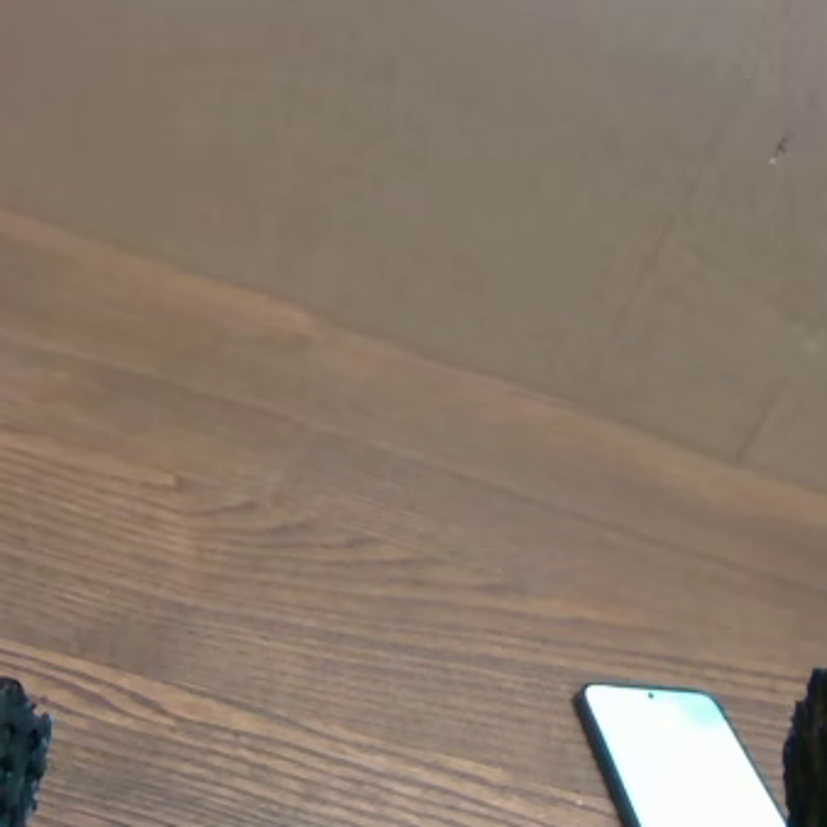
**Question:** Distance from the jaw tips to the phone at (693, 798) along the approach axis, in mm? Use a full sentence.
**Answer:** Ignoring sideways offset, the phone at (693, 798) is ahead of the fingertips along the tool axis by 156 millimetres.

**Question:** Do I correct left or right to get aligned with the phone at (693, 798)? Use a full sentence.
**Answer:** To bring the tool in line with the phone at (693, 798), nudge it right.

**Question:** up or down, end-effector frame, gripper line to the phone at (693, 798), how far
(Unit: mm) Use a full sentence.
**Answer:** In the end effector frame, the vertical misalignment between the approach axis and the phone at (693, 798) is 201 millimetres down.

